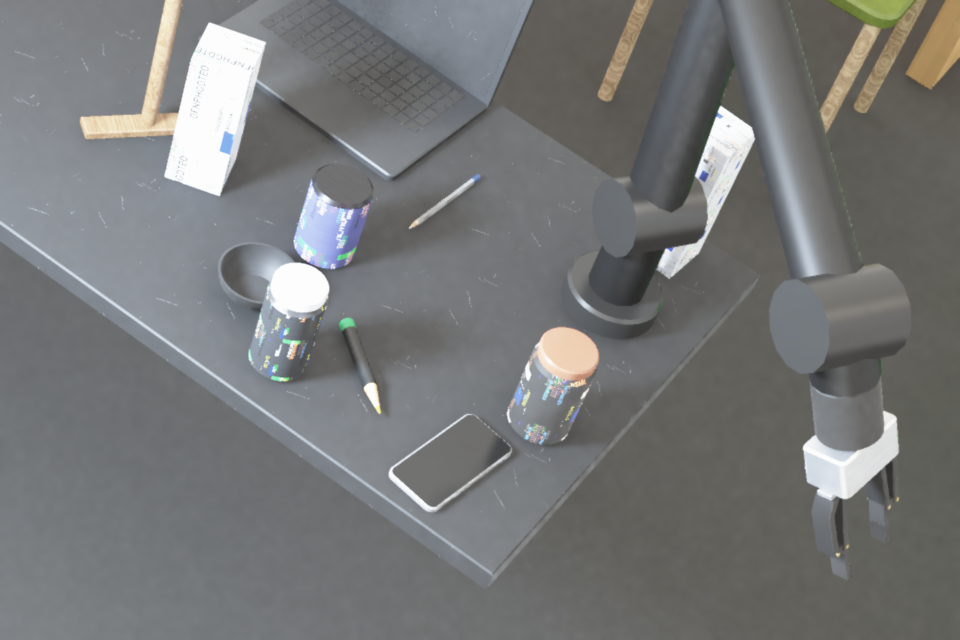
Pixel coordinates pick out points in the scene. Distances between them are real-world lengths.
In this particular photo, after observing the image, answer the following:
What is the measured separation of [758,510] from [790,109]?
1.290m

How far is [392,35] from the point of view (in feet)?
9.286

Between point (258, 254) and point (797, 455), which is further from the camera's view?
point (797, 455)

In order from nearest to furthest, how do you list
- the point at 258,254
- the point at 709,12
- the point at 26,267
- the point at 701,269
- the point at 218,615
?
1. the point at 709,12
2. the point at 258,254
3. the point at 701,269
4. the point at 218,615
5. the point at 26,267

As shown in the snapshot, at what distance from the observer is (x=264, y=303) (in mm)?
2332

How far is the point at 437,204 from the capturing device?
2646 mm

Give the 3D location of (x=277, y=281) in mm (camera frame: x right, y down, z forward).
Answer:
(-220, -42, 2309)

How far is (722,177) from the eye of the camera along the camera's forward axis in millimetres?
2570

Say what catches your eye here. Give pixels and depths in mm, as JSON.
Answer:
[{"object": "phone", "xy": [450, 462], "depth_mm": 2367}, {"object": "marker", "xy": [360, 360], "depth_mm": 2423}]

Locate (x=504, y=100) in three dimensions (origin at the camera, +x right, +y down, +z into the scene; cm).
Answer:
(4.4, -39.5, 382.7)

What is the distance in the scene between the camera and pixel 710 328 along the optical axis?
2639 millimetres

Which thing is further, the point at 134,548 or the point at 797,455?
the point at 797,455

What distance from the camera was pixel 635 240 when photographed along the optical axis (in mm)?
2452

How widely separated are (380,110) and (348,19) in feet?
0.574

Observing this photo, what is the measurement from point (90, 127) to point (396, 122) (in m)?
0.396

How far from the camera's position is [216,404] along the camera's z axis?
317.1 centimetres

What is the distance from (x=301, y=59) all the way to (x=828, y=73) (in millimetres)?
1671

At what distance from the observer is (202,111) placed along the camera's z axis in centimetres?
247.7
